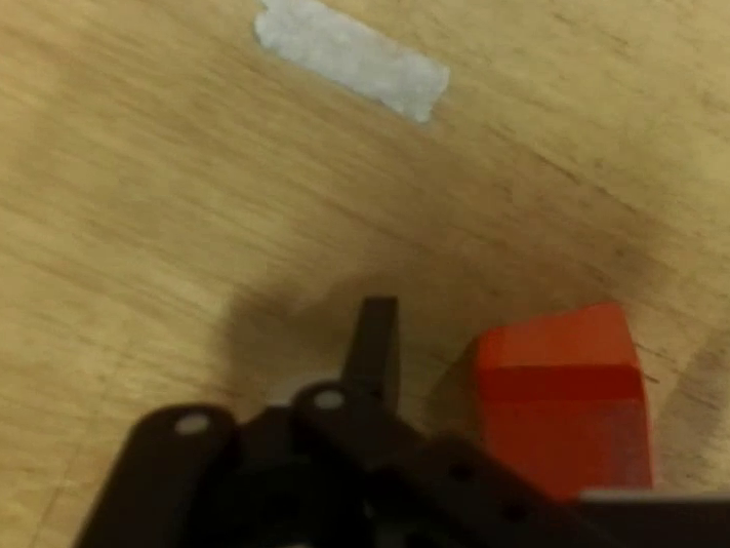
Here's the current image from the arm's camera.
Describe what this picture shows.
A black robot gripper is over a wood-grain surface, with a red block-like object on the right and a whitish strip near the top.

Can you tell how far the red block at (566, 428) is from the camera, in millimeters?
142 mm.

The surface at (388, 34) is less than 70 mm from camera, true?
Nope.

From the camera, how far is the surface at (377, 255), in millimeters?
168 mm.

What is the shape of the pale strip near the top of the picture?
A rough-edged rectangle

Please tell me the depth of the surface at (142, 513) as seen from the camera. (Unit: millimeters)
93 mm.

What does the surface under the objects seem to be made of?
It seems to be made of wood or a wood-look material.

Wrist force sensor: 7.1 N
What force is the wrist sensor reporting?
7.1 N

